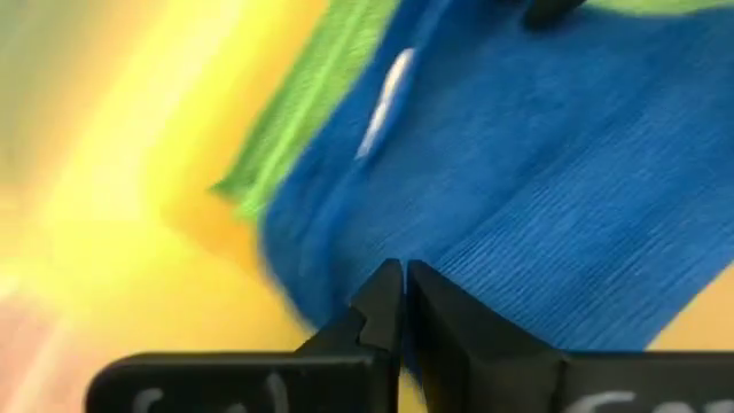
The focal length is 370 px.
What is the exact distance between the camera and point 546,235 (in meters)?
0.11

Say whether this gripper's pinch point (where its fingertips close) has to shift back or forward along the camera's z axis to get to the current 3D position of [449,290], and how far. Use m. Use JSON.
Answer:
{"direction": "back", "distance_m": 0.027}

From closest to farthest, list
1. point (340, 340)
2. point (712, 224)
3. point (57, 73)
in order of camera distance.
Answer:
1. point (340, 340)
2. point (712, 224)
3. point (57, 73)

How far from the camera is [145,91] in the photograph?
0.14m

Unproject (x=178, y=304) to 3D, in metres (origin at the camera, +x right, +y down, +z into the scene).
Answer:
(-0.070, 0.034, 0.134)

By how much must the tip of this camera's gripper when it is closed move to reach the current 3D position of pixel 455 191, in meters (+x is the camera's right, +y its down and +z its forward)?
(0.017, -0.025, 0.010)

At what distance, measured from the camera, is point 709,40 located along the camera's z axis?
0.12m

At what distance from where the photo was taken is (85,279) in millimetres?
133

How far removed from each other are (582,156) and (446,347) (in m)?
0.08

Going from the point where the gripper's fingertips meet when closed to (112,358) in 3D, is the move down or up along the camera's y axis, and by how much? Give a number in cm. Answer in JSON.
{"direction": "down", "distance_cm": 3.5}

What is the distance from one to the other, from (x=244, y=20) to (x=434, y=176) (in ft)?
0.30

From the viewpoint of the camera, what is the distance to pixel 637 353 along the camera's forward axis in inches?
1.40

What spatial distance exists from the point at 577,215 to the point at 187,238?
0.430ft

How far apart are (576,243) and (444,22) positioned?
8.3 centimetres

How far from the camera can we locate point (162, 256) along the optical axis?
133 millimetres

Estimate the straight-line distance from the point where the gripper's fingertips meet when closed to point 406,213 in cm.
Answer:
2.1

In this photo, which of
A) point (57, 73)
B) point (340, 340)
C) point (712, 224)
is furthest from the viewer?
point (57, 73)

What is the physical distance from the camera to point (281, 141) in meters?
0.13

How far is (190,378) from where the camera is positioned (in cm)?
3.5

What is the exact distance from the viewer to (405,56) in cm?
12.4

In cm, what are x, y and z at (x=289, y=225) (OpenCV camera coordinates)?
(-2.7, 0.5, 12.5)

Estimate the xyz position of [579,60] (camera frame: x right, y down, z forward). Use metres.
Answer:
(0.068, -0.048, 0.119)

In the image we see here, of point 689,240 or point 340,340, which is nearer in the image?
point 340,340

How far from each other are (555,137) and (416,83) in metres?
0.05

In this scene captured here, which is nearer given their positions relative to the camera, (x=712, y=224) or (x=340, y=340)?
(x=340, y=340)

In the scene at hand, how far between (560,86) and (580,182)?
0.03 metres
